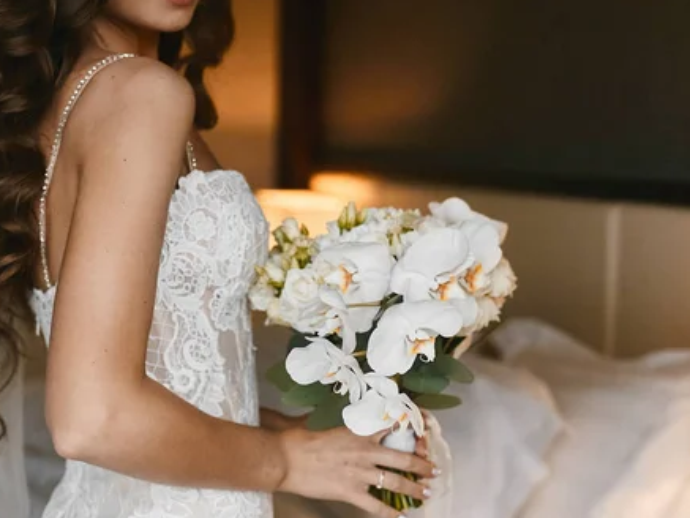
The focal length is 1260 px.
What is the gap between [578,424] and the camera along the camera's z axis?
2.60 meters

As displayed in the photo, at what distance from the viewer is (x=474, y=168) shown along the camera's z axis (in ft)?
11.6

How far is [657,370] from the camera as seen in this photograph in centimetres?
264

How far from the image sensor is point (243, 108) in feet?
14.1

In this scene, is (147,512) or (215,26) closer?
(147,512)

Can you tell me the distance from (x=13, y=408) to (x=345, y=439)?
634mm

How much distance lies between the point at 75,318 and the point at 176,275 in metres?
0.23

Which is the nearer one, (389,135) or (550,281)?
(550,281)

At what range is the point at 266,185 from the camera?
14.1 feet

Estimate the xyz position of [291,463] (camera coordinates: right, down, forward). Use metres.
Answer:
(-0.07, 0.28, 1.75)

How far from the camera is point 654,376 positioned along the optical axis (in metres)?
2.59

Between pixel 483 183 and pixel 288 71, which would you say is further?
pixel 288 71

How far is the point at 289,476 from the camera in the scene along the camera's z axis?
175 cm

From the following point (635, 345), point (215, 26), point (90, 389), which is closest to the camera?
point (90, 389)

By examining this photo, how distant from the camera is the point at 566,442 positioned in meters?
2.58

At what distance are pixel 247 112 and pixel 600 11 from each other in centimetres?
151

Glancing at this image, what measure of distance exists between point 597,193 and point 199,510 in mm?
1753

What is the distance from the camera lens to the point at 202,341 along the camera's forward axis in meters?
1.73

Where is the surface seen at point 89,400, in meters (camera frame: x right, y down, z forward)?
(-0.30, 0.17, 1.49)

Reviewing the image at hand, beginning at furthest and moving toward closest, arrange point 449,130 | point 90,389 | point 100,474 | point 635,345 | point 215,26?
1. point 449,130
2. point 635,345
3. point 215,26
4. point 100,474
5. point 90,389

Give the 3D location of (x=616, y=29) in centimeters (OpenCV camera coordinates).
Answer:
(67, -57, 312)

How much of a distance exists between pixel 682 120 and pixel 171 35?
1.34 metres

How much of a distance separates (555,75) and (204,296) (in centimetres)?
181
